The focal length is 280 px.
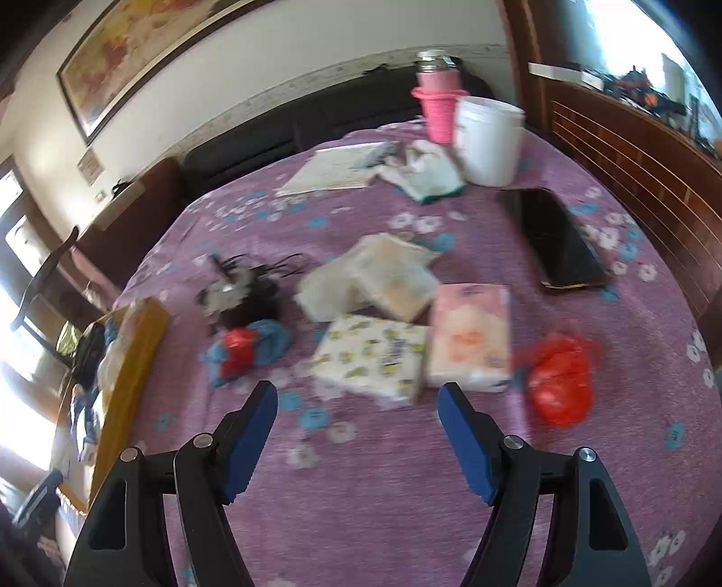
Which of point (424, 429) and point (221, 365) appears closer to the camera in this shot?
point (424, 429)

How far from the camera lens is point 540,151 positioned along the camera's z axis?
0.894ft

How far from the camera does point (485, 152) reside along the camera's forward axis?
10.29 inches

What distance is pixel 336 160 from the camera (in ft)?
1.561

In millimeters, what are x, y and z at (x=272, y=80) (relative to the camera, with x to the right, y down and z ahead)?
(-496, -1361, 1146)

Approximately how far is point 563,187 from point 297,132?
136.9 centimetres

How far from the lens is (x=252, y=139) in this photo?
1256 mm

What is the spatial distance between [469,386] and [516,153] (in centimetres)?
29.1

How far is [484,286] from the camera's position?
0.187 metres

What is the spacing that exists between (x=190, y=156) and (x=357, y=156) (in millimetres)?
1544

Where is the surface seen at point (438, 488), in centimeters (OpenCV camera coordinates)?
(4.9, 10.6, 13.6)

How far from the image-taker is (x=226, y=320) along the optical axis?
0.222 meters

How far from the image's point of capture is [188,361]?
0.266 m

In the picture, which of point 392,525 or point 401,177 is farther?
point 401,177

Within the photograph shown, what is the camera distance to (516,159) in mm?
265

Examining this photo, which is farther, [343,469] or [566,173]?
[566,173]

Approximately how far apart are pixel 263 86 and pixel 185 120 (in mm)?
607

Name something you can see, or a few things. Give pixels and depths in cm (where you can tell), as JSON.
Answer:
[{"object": "clear-wrapped pack", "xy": [380, 275]}, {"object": "red plastic bag", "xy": [559, 379], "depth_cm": 12.7}, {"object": "yellow-patterned tissue pack", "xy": [372, 356], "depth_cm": 18.1}, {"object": "pink tissue pack", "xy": [469, 336], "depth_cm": 16.7}, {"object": "purple flowered tabletop", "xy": [406, 509], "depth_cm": 13.3}]
